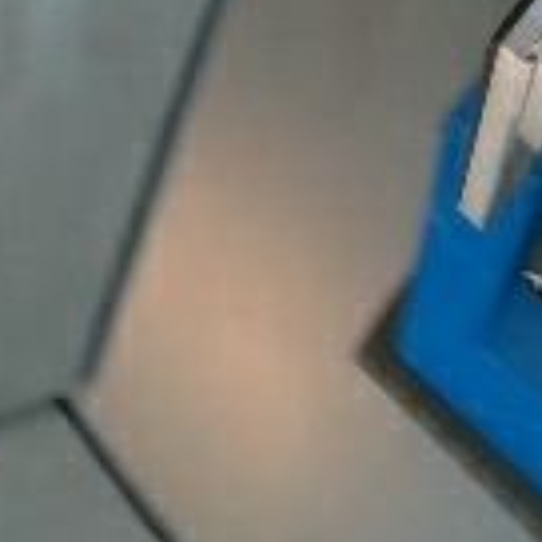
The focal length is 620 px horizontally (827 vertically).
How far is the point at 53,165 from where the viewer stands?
33.9 cm

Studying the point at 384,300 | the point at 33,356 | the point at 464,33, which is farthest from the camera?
the point at 33,356

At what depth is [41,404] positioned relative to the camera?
398mm

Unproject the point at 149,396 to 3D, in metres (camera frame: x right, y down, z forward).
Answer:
(-0.068, 0.052, 0.366)

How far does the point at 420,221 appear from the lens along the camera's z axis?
0.912ft

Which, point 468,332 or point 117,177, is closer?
point 468,332

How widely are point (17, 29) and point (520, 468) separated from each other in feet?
0.909

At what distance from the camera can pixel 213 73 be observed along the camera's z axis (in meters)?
0.331

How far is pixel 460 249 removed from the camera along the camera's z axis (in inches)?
7.85

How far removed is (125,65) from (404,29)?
14.7 cm

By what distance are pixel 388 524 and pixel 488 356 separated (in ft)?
0.343

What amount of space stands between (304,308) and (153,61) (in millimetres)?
126

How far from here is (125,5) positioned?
316mm

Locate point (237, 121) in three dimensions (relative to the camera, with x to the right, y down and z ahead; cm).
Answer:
(-1.8, -5.9, 32.5)

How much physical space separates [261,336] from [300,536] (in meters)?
0.076

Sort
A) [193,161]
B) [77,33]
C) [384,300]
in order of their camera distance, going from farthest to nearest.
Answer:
[193,161] > [77,33] > [384,300]

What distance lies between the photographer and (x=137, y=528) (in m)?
0.364

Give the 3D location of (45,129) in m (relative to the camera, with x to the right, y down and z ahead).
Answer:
(-0.119, -0.057, 0.332)

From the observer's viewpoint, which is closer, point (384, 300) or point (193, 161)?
point (384, 300)

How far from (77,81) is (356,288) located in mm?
166

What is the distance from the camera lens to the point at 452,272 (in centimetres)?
20.8

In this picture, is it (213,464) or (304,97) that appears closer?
(304,97)

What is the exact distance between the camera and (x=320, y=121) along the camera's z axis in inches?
11.83
